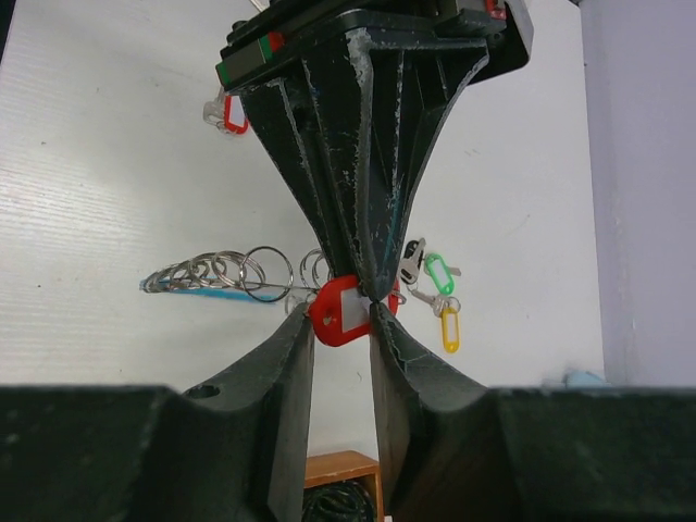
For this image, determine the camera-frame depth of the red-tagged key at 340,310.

6 in.

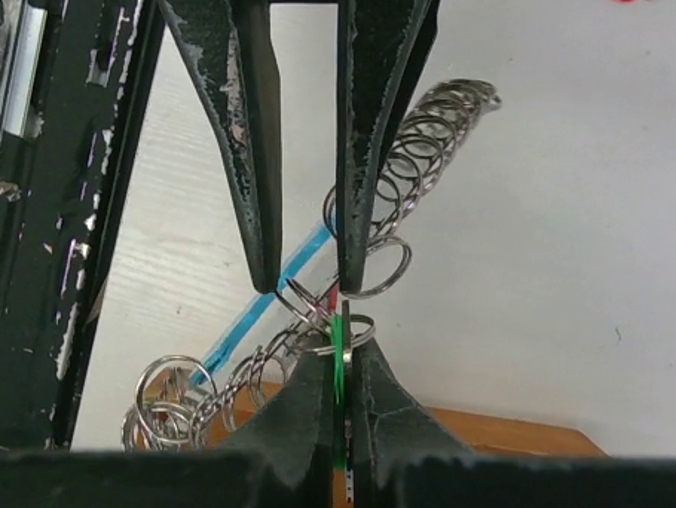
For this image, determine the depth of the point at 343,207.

5 in.

